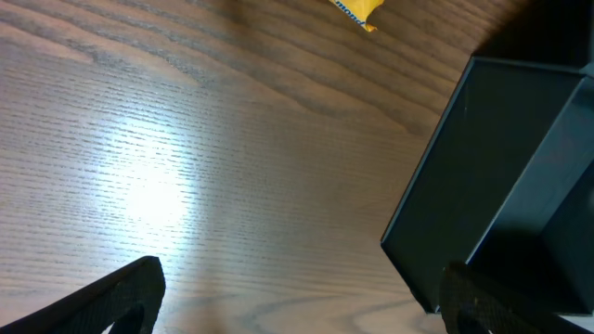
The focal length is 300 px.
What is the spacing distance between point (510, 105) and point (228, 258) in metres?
0.241

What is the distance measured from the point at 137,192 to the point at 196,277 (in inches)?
3.70

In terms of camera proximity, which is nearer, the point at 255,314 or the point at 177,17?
the point at 177,17

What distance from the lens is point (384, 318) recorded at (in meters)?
0.347

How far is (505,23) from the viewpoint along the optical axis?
0.222 metres

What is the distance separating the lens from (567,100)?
169 mm

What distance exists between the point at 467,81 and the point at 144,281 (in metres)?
0.246

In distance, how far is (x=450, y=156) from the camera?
0.770ft

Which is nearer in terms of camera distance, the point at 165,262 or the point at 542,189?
the point at 165,262

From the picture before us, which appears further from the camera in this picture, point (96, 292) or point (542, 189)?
point (542, 189)

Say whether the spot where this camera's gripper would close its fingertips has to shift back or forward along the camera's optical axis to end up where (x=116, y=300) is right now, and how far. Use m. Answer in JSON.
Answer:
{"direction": "back", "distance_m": 0.023}

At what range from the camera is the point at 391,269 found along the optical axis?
313 mm

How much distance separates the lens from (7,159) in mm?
187

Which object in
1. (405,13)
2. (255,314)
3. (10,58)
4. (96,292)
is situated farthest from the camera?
(255,314)

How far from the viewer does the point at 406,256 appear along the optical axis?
26.0cm

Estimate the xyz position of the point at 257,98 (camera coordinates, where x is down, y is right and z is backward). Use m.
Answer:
(-0.047, -0.029, -0.205)

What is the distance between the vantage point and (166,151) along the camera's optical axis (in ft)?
0.680

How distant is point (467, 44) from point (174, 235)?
26.7 centimetres

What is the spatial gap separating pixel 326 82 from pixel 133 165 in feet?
0.477

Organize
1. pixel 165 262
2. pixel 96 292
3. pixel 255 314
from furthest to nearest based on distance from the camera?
pixel 255 314 > pixel 165 262 > pixel 96 292

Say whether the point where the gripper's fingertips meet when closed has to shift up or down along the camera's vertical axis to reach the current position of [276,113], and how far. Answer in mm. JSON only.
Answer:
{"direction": "up", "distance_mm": 72}

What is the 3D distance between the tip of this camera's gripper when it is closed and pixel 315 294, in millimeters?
229

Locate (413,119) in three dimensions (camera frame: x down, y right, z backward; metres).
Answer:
(-0.038, 0.091, -0.240)

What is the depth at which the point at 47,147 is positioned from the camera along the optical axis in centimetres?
18.9

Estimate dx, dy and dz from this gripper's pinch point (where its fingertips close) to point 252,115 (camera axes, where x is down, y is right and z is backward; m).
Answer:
(-0.070, -0.031, -0.114)

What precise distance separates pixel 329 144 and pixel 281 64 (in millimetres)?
70

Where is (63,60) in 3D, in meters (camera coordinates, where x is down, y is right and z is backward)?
(-0.061, -0.135, -0.171)
